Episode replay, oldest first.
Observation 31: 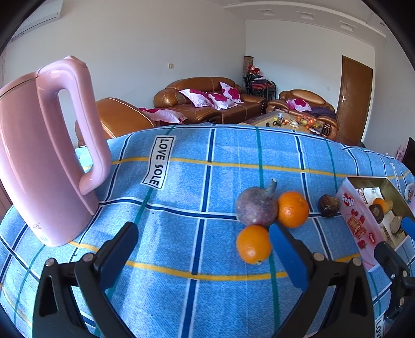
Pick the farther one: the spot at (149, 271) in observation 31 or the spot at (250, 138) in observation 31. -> the spot at (250, 138) in observation 31
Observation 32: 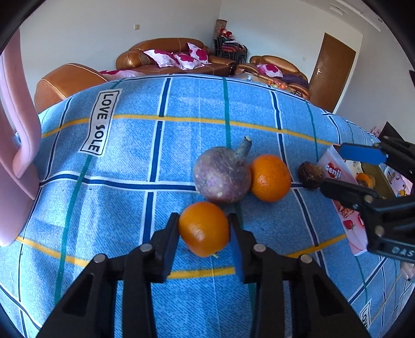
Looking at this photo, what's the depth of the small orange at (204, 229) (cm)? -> 9.5 cm
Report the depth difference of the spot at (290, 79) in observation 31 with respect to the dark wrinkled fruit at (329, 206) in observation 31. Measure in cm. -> 278.0 cm
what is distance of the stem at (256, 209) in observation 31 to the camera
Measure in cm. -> 15.3 cm
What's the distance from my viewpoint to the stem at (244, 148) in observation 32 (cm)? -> 11.7 cm
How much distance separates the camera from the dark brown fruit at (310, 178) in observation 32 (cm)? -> 15.7 cm
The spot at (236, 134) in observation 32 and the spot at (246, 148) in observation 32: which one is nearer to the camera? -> the spot at (246, 148) in observation 32
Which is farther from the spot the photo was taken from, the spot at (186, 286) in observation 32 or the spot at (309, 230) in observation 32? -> the spot at (309, 230) in observation 32
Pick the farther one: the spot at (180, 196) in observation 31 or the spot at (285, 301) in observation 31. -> the spot at (180, 196) in observation 31
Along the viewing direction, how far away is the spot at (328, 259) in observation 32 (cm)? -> 10.7 cm
